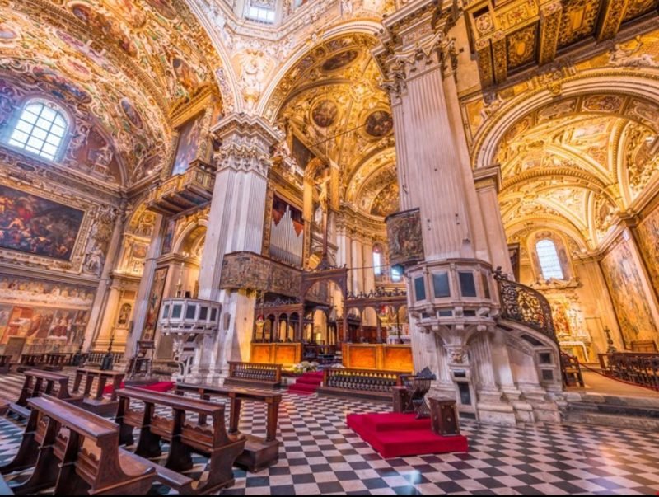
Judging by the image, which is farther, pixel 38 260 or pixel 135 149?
pixel 135 149

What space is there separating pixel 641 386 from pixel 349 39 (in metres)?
13.6

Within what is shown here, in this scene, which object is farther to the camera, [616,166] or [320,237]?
[320,237]

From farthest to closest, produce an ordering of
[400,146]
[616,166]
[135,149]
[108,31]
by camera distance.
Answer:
[135,149] > [108,31] > [616,166] > [400,146]

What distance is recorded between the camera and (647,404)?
4258 mm

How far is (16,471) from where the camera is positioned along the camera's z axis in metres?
2.60

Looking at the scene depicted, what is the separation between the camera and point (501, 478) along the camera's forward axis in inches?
101

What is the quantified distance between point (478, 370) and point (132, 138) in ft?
70.7

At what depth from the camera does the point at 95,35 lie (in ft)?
42.5

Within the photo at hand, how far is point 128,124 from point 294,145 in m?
10.8

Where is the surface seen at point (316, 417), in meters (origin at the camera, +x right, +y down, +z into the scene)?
(-0.22, 2.90, 4.77)

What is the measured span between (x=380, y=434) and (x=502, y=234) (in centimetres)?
475

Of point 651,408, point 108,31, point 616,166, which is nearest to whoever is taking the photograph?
point 651,408

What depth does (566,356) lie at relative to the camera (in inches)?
298

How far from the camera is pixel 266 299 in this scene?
1098 cm

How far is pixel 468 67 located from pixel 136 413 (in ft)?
32.1

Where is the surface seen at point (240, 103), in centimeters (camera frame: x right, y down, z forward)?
(-364, -591, 1132)

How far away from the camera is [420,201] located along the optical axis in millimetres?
5973

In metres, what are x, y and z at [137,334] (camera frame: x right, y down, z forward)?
(-8.63, 3.84, 12.47)

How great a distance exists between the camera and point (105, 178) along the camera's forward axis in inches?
679

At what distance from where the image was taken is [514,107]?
6.80 m

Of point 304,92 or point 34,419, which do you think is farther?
point 304,92

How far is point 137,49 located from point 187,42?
342 cm
